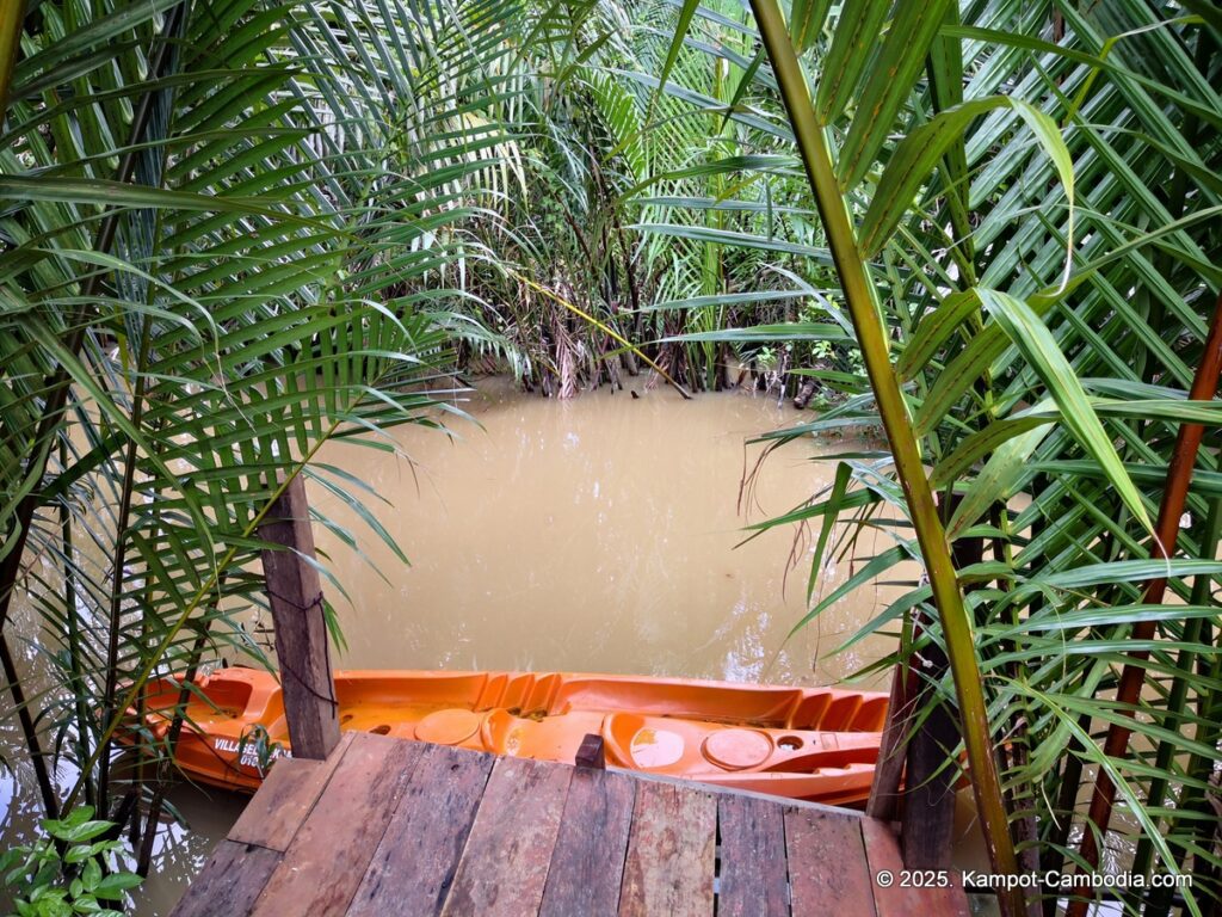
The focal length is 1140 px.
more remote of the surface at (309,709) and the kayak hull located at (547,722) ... The kayak hull located at (547,722).
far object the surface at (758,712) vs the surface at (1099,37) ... The surface at (758,712).
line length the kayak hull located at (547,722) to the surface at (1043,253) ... 9.6 feet.
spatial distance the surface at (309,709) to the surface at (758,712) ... 6.7 feet.
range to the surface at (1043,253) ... 8.2 feet.
